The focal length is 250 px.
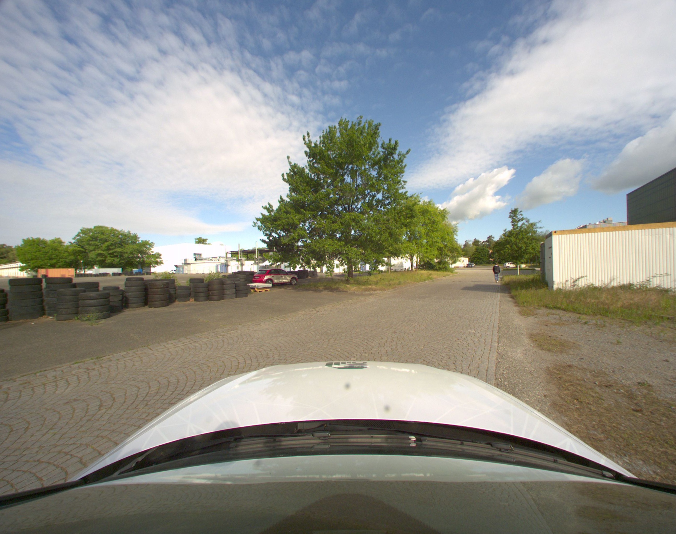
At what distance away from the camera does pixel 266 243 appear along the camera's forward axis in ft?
58.0

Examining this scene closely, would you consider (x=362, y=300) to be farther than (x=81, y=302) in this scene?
Yes

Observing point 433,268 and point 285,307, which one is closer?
point 285,307

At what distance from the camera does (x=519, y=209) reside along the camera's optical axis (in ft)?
187

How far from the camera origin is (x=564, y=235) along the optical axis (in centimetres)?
1062

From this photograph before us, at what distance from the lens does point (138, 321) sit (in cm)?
720

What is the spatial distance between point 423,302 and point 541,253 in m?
9.59

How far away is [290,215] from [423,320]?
10.3m

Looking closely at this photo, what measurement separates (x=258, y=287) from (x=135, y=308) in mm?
7019

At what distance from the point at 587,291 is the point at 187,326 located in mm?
12916

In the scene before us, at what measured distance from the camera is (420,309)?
885cm

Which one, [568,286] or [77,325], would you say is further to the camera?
[568,286]

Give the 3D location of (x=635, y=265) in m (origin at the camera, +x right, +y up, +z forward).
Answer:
(11.03, 0.01, 9.54)

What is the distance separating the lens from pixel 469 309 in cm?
830

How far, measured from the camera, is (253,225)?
14.8 meters

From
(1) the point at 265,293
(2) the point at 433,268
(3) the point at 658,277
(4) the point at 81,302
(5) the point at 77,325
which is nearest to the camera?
(5) the point at 77,325

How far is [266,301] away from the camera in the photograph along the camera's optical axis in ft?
37.4

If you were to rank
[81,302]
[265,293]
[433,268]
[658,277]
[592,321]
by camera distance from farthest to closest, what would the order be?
[433,268] → [265,293] → [658,277] → [81,302] → [592,321]

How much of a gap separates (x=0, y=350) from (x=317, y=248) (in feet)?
33.6

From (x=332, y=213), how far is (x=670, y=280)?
15515mm

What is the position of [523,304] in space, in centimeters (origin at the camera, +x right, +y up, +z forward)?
(635, -136, 886)

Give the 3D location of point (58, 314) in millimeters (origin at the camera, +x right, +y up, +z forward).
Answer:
(-9529, -1626, 8469)

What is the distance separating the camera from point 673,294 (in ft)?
25.5
